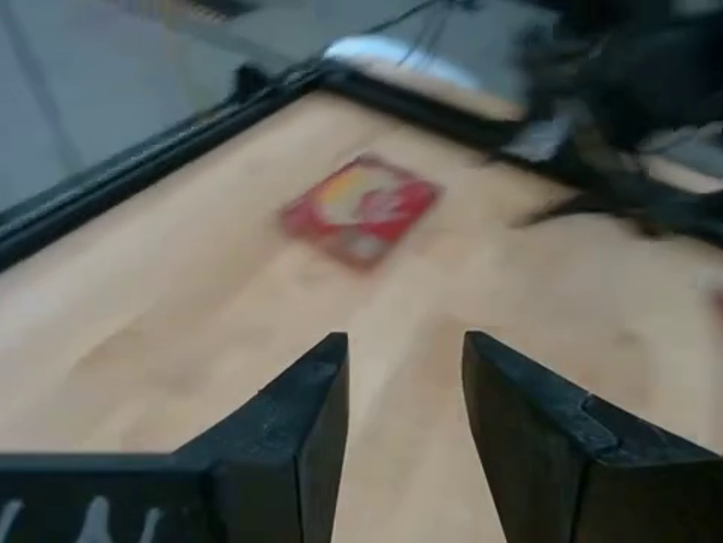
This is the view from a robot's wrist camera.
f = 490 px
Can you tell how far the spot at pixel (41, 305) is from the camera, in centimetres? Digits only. 36.8
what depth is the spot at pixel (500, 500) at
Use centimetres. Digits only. 8.7
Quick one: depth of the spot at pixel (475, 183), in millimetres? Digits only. 569
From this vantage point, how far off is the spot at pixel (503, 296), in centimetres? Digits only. 44.2
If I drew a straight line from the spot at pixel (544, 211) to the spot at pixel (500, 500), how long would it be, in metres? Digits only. 0.503
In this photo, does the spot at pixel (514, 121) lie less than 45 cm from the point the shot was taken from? no
